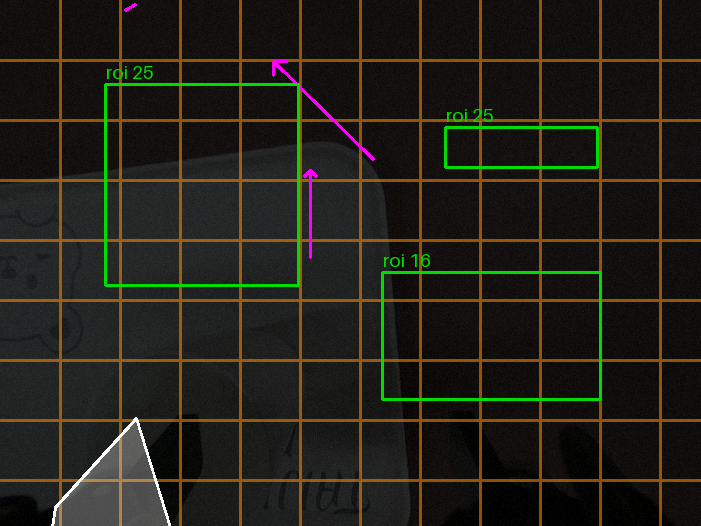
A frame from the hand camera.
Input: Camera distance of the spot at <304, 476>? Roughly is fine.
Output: About 235 mm.
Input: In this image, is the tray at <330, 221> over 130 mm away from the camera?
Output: Yes
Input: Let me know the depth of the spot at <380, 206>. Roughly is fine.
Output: Approximately 212 mm.
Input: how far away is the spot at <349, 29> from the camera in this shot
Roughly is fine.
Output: I'd say 222 mm.
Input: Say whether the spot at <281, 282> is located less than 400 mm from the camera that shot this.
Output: Yes
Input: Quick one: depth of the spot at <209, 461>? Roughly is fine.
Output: Estimated at 202 mm.
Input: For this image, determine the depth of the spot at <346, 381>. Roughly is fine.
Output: Approximately 229 mm.
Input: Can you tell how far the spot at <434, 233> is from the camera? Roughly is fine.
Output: Roughly 220 mm.
